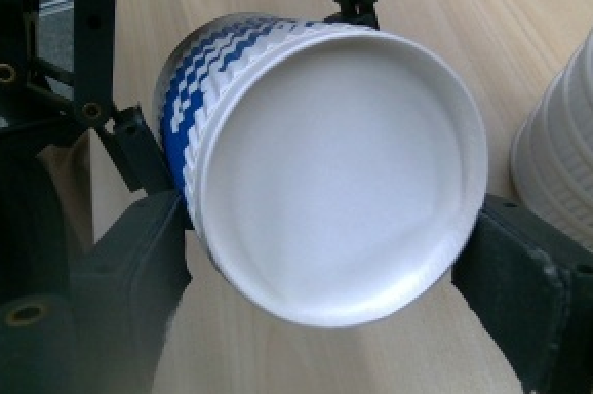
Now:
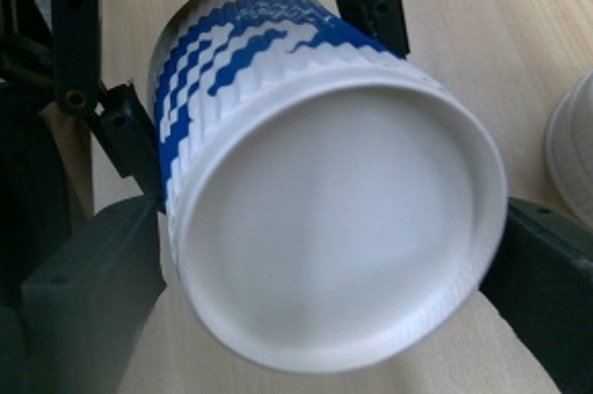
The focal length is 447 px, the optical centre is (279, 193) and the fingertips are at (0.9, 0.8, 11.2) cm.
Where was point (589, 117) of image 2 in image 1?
[544, 136]
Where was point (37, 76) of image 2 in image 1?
[54, 96]
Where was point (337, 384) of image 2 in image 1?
out of view
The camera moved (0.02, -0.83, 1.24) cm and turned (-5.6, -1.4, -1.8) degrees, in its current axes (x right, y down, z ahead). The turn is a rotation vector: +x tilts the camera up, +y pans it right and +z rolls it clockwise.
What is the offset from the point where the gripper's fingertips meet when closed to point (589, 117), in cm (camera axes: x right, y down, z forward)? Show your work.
Same point in image 1: (544, 136)
Lens distortion: small
Without the rotation = (544, 136) rotated by (5.6, 1.4, 1.8) degrees = (566, 99)
Disparity in x = 566 - 589 = -23 px
Pixels from centre = 566 - 279 = 287 px
Depth = (focal length × move right - pixels from centre × move ahead) / disparity = (447 × 0.02 - 287 × 1.24) / (-23) = (8.94 - 355.88) / (-23) = -346.94 / (-23) = 15.1 cm
Right of the camera = (x - centre x) × depth / focal length = (589 - 279) × 15.1 / 447 = 10.5 cm
Down from the camera = (y - centre y) × depth / focal length = (117 - 193) × 15.1 / 447 = -2.6 cm
Offset = (right, down, depth) - fingertips = (10.5, -2.6, 15.1) - (0.9, 0.8, 11.2) = (9.6, -3.4, 3.9) cm
Between the fingers? no
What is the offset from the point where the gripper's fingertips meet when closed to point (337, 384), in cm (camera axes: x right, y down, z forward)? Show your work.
Same point in image 1: out of view, so can't triangulate
Depth ≈ 15.6 cm
Right of the camera = (x - centre x) × depth / focal length = (337 - 279) × 15.6 / 447 = 2.0 cm
Down from the camera = (y - centre y) × depth / focal length = (384 - 193) × 15.6 / 447 = 6.7 cm
Offset = (right, down, depth) - fingertips = (2.0, 6.7, 15.6) - (0.9, 0.8, 11.2) = (1.1, 5.9, 4.4) cm
Between the fingers? no
